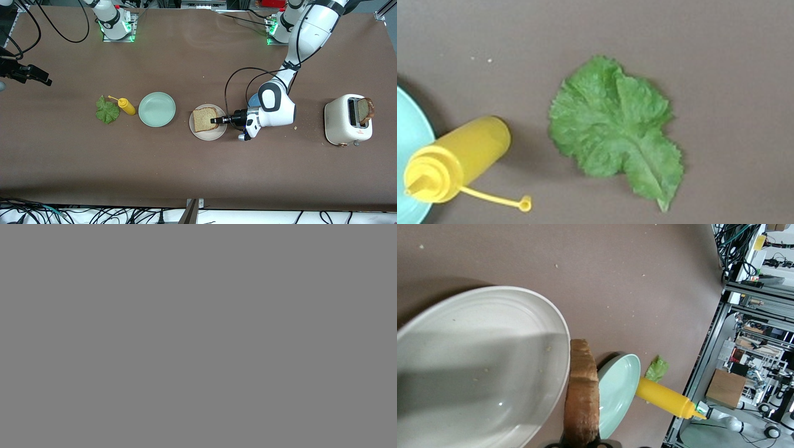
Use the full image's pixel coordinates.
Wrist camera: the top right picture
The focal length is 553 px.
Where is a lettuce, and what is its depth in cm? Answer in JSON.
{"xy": [616, 130], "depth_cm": 55.8}
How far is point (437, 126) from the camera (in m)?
0.579
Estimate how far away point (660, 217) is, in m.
0.579
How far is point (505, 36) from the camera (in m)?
0.561
